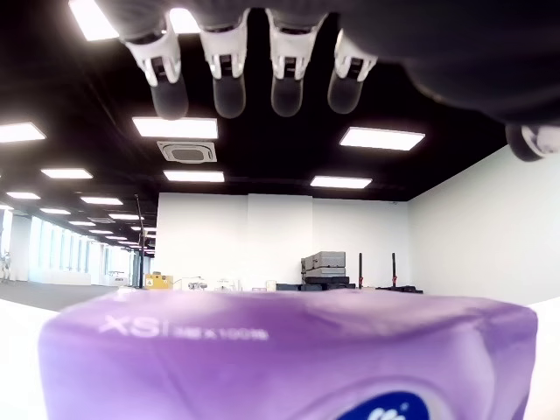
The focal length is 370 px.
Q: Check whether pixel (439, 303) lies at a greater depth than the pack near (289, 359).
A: yep
